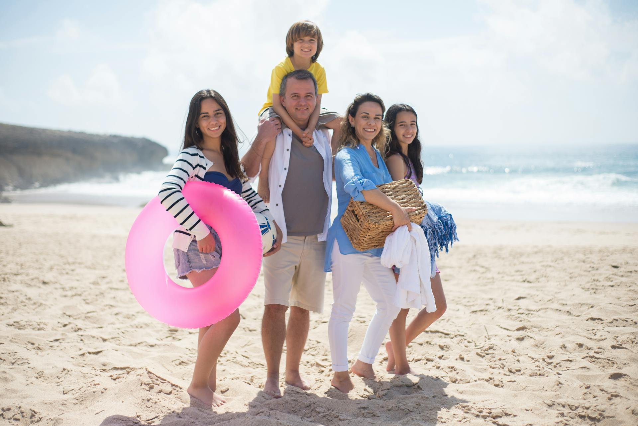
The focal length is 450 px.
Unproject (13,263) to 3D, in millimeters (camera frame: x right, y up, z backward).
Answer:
(-3815, -629, -5645)

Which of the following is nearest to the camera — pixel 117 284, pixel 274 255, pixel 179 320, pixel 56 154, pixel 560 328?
pixel 179 320

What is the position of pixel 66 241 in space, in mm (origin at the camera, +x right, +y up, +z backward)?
(-4162, -475, -7465)

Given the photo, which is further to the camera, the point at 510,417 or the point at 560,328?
the point at 560,328

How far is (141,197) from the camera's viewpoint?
18156 mm

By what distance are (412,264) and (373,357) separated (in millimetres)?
781

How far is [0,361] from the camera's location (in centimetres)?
304

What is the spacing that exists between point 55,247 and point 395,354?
5917mm

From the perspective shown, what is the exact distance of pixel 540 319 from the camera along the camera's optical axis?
154 inches

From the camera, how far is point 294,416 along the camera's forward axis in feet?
8.21

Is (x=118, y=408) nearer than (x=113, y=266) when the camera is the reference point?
Yes

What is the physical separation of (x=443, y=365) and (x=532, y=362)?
2.02 ft

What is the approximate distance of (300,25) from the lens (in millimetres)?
3391

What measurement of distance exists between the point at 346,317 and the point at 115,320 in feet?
8.00

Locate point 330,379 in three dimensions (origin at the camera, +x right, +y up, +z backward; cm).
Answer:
(8, -117, -315)

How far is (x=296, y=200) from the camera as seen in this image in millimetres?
2982

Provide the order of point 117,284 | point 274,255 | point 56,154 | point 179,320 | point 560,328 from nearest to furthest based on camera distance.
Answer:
1. point 179,320
2. point 274,255
3. point 560,328
4. point 117,284
5. point 56,154

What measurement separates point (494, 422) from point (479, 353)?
3.39 feet

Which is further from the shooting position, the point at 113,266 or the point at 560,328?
the point at 113,266

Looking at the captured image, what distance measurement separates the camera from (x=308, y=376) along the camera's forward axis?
3.24 meters

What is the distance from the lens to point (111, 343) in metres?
3.63

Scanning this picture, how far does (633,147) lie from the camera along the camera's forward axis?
55.9 metres

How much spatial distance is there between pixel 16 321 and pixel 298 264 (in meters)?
2.58
